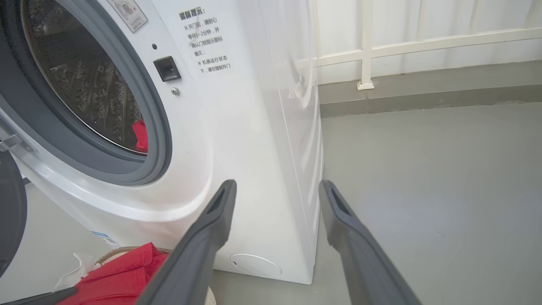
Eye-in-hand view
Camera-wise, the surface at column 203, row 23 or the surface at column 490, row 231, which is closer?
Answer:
the surface at column 203, row 23
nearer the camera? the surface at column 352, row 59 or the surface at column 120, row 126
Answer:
the surface at column 120, row 126
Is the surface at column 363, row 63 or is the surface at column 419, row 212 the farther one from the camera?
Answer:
the surface at column 363, row 63
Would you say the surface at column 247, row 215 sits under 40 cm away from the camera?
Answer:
yep
